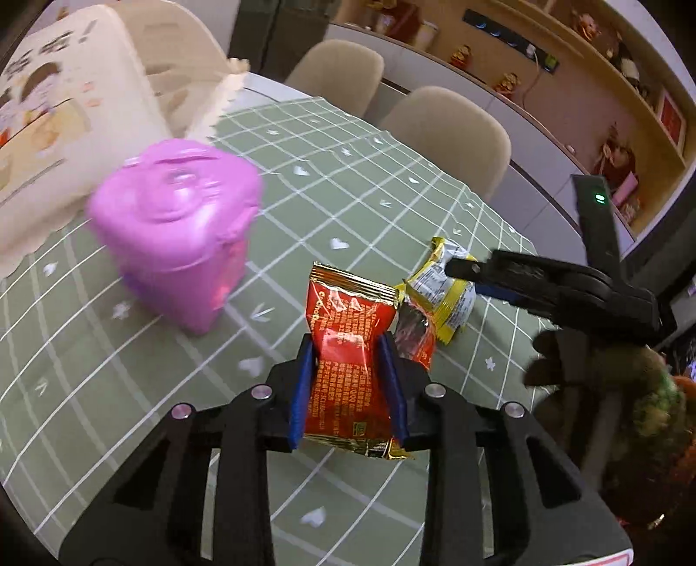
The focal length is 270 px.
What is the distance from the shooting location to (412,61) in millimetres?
799

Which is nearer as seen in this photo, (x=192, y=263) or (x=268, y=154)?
(x=192, y=263)

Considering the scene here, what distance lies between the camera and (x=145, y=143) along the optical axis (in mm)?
183

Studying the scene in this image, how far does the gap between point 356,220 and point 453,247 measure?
111mm

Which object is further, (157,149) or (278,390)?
(157,149)

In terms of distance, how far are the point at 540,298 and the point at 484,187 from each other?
26.66 inches

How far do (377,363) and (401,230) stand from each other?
0.664ft

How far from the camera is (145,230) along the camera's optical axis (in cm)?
8.6

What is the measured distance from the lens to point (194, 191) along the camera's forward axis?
103 mm

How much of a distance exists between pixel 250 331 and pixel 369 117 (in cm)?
113.8

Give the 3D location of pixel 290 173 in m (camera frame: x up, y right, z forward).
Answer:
(0.118, -0.062, 0.282)

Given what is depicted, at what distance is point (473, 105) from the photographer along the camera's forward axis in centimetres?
61.8

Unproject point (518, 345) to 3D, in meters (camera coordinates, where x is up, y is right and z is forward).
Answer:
(-0.077, 0.196, 0.249)

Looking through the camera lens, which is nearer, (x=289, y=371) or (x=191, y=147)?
(x=289, y=371)

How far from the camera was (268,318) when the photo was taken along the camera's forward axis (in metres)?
0.18

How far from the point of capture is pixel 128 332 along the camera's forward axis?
0.14 metres

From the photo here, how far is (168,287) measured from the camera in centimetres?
10.8

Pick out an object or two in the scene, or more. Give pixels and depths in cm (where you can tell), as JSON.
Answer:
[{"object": "pink lidded bin", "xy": [174, 230], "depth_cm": 9.1}, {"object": "colourful sleeve", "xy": [652, 414]}, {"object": "green checked tablecloth", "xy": [370, 183], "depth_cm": 32.1}, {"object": "red snack wrapper", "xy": [348, 348], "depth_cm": 11.2}, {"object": "torn beige paper bag", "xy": [56, 130]}, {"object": "dark red wrapper", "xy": [416, 335], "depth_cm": 12.8}]
